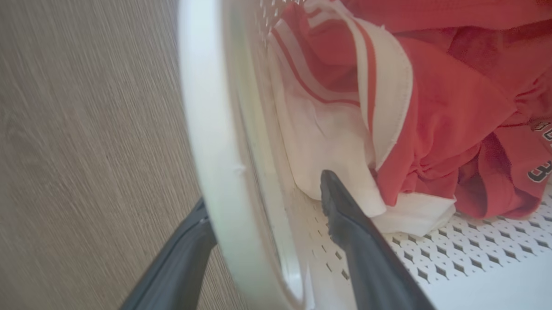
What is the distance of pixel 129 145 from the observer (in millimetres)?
239

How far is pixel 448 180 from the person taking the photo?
15.9 centimetres

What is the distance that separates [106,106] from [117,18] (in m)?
0.085

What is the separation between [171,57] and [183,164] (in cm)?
11.0

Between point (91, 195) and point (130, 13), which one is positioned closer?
point (130, 13)

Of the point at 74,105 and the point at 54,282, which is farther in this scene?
the point at 54,282

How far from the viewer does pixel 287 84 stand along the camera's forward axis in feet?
0.472

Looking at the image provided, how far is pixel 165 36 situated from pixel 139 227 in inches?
8.30

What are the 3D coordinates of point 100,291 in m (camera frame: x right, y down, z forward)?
(-0.218, 0.170, 0.279)

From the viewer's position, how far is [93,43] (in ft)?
0.696

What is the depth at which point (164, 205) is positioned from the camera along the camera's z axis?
0.259 metres

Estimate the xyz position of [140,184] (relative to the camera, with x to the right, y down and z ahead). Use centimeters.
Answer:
(-14.9, 3.3, 25.1)

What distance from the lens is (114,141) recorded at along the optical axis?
0.237 meters

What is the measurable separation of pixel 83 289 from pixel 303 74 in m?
0.364

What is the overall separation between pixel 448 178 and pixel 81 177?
0.348 m

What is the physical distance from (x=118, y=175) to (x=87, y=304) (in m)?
0.185

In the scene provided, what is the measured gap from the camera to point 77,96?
0.735ft

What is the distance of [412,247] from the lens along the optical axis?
15.1 centimetres

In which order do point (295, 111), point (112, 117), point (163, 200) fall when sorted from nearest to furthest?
point (295, 111)
point (112, 117)
point (163, 200)

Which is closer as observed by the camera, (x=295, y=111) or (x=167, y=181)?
(x=295, y=111)

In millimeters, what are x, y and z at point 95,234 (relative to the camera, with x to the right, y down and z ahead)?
(-210, 92, 263)

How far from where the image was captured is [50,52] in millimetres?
212

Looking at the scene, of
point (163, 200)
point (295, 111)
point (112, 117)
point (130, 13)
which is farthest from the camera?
point (163, 200)
